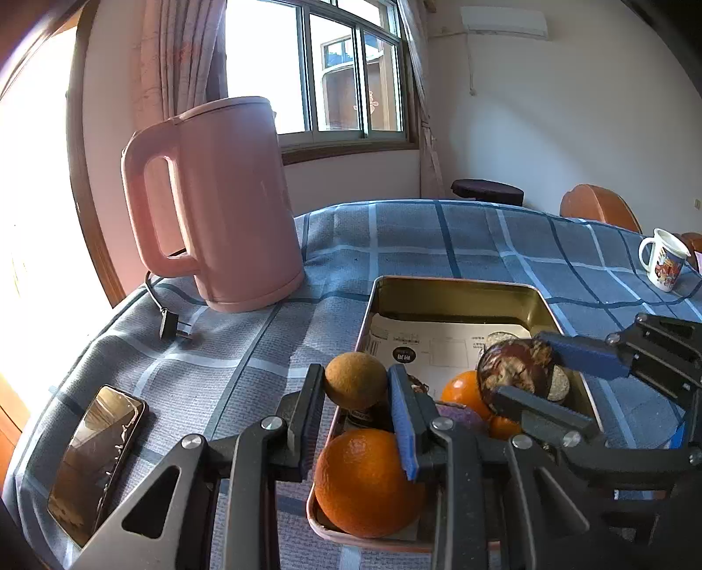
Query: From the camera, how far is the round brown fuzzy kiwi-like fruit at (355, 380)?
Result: 10.5 cm
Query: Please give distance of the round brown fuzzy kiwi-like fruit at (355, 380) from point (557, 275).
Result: 34.6 cm
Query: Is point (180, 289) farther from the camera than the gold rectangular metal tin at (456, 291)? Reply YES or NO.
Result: YES
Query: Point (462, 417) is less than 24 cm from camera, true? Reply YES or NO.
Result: YES
